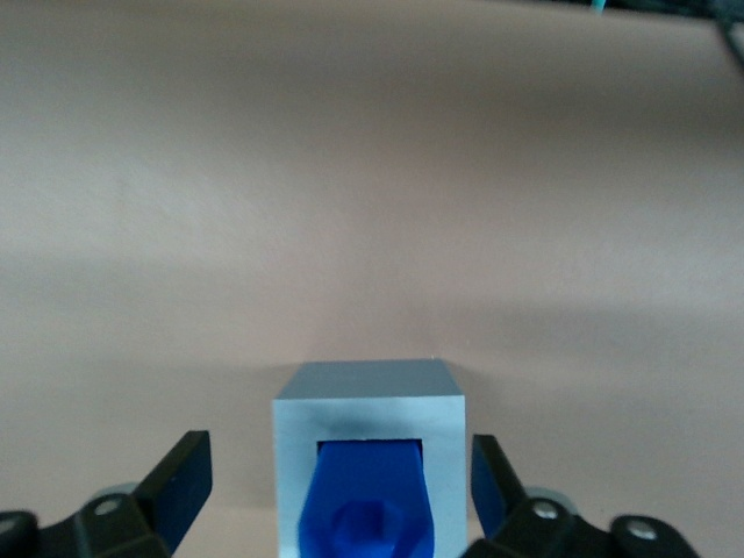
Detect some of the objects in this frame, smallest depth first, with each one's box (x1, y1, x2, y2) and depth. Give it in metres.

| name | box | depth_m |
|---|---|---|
| blue plastic part | [299, 441, 434, 558] | 0.166 |
| light blue box | [273, 359, 467, 558] | 0.215 |

